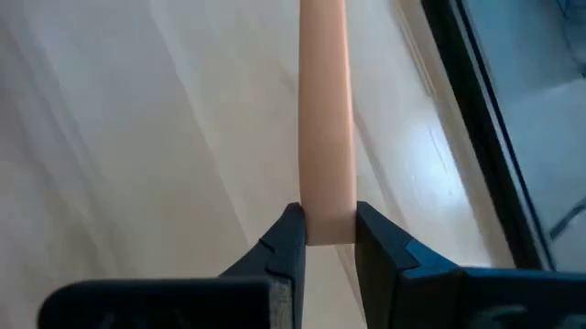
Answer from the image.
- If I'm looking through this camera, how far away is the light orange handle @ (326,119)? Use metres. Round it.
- Approx. 0.08 metres.
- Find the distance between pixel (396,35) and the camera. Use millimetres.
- Approx. 192 millimetres.
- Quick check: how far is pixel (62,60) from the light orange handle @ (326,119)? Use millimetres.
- Approx. 114 millimetres.
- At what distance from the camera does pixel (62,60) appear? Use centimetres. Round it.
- Approx. 12 centimetres.
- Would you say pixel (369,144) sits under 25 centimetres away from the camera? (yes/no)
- Yes.
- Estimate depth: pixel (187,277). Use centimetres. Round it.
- Approx. 13 centimetres.
